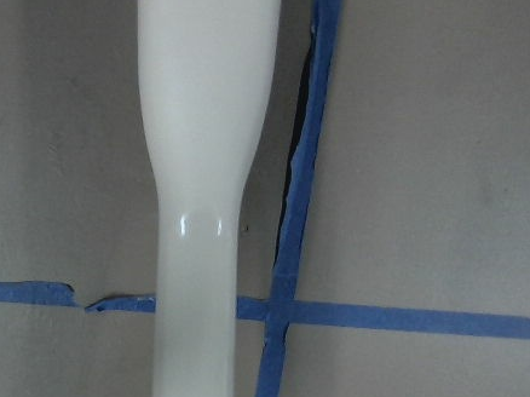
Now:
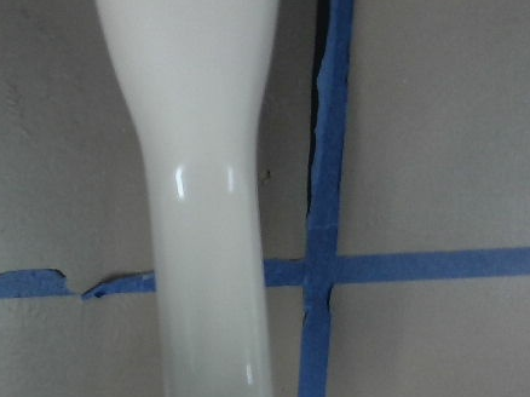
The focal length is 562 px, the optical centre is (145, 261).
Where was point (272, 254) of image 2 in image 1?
[243, 293]
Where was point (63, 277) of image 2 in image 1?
[72, 291]
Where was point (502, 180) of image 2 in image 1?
[427, 256]
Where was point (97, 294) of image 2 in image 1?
[98, 308]
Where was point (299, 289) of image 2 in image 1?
[262, 324]
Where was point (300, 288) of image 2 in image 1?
[263, 323]
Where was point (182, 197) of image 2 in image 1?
[183, 237]
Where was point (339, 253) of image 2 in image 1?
[296, 298]
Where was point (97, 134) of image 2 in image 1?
[116, 181]
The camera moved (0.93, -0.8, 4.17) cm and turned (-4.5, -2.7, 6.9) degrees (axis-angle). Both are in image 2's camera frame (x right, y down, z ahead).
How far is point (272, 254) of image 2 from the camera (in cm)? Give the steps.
In image 1: (243, 293)
Lens distortion: small
Corrected for the turn = (243, 293) rotated by (4.5, 2.7, -6.9) degrees = (271, 235)
Shift in y = 235 − 254 = -19 px
Pixels from centre = 235 − 261 = -26 px
Depth = (focal length × move down − pixels from centre × move ahead) / shift = (562 × (-0.8) − (-26) × 4.17) / (-19) = (-449.6 − (-108.42)) / (-19) = -341.18 / (-19) = 18.0 cm
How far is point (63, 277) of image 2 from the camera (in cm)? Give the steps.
In image 1: (72, 291)
Lens distortion: small
Corrected for the turn = (72, 291) rotated by (4.5, 2.7, -6.9) degrees = (100, 254)
Shift in x = 100 − 63 = 37 px
Pixels from centre = 100 − 145 = -45 px
Depth = (focal length × move right − pixels from centre × move ahead) / shift = (562 × 0.93 − (-45) × 4.17) / 37 = (522.66 − (-187.65)) / 37 = 710.31 / 37 = 19.2 cm
